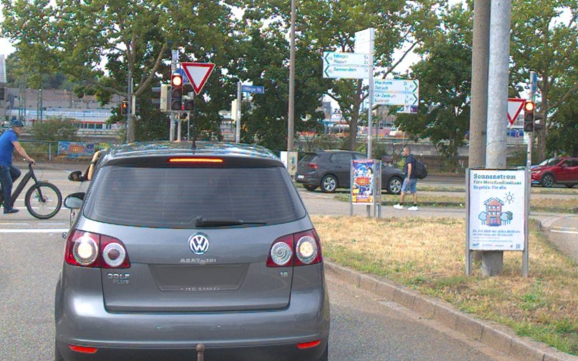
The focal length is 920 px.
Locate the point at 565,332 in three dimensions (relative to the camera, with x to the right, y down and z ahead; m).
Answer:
(2.12, 1.11, 7.15)

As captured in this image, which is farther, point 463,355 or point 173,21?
point 173,21

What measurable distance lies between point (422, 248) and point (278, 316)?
313 inches

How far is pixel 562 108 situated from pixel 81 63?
89.5ft

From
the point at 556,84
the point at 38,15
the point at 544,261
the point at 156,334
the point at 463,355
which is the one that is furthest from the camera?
the point at 556,84

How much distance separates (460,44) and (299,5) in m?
10.6

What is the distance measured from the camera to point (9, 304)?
28.9 feet

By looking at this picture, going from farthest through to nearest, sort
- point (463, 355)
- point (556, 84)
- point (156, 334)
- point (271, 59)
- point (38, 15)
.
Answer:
point (556, 84)
point (271, 59)
point (38, 15)
point (463, 355)
point (156, 334)

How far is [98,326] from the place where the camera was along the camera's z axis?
5295mm

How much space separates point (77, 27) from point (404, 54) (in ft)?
55.3

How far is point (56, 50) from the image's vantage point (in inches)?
1668

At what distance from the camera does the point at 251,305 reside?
5381 mm

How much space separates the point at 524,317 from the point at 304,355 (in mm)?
3092

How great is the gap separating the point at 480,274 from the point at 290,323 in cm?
525

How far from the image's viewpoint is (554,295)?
8.59 m

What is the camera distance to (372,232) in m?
15.7

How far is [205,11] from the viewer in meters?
42.7

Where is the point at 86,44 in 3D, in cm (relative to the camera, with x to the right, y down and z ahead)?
(-943, -601, 4256)

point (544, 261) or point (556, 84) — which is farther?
point (556, 84)

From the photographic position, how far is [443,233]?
15.8 meters

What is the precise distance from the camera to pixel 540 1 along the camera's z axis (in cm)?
4904

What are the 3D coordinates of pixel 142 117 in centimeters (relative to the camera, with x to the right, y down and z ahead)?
(-736, -301, 4626)

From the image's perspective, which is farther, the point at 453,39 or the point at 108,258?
the point at 453,39
